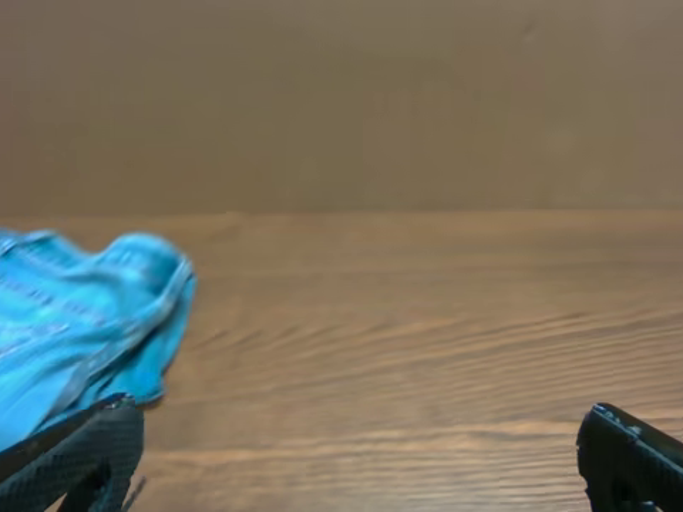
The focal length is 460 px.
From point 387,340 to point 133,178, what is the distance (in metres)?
0.391

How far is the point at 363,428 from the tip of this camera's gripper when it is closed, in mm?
229

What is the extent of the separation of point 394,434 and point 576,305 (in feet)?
0.814

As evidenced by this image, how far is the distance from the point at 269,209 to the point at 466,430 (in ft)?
1.313

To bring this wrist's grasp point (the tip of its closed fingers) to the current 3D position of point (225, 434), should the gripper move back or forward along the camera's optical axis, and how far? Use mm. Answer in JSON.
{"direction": "forward", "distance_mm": 208}

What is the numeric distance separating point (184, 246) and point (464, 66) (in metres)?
0.391

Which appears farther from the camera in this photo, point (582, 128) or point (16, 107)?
point (582, 128)

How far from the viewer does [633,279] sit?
0.482 meters

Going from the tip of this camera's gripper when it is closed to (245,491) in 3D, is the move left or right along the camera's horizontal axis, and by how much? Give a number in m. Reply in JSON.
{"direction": "left", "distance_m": 0.059}

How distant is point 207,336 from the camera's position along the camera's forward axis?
390mm

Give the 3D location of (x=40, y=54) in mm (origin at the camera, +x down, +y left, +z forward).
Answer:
(-215, 321, 506)

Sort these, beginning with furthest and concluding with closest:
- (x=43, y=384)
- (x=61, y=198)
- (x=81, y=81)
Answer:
(x=61, y=198) > (x=81, y=81) > (x=43, y=384)

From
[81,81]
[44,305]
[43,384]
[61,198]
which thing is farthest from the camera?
[61,198]

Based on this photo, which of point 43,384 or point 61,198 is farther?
point 61,198

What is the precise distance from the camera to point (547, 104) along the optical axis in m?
0.580

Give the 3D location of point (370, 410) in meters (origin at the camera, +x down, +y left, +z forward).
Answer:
(0.108, -0.021, 0.322)

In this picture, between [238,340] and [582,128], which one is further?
[582,128]

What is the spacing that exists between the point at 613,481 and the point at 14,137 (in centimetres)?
65.6

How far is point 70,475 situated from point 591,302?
1.536 ft

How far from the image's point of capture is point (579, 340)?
0.391m

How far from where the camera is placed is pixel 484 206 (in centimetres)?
64.7

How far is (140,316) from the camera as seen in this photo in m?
0.336

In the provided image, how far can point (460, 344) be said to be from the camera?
1.265 ft

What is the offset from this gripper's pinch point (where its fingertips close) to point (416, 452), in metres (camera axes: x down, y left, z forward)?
(0.092, -0.044, 0.196)

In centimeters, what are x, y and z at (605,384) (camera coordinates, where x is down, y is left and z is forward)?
(10.0, -20.4, 34.5)

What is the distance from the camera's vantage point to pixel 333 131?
57.4 cm

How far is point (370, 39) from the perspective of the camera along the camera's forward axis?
20.60 inches
